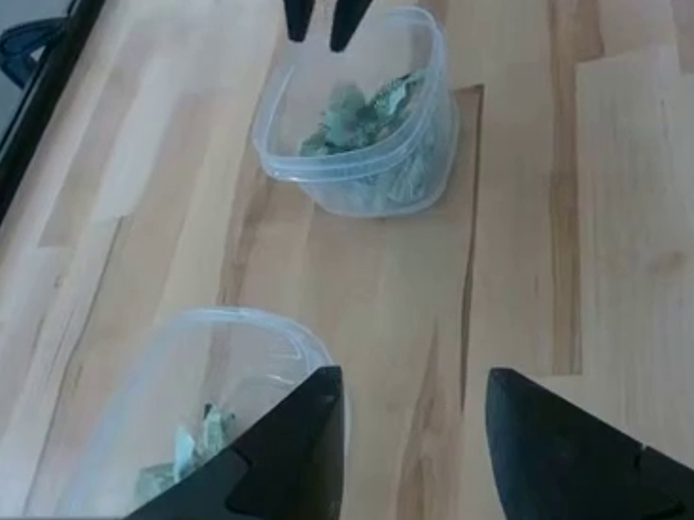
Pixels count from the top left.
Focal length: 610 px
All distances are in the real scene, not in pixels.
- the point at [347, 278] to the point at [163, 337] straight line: 105 mm
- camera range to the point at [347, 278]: 286 mm
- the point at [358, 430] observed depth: 245 mm
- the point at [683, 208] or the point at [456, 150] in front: the point at [683, 208]
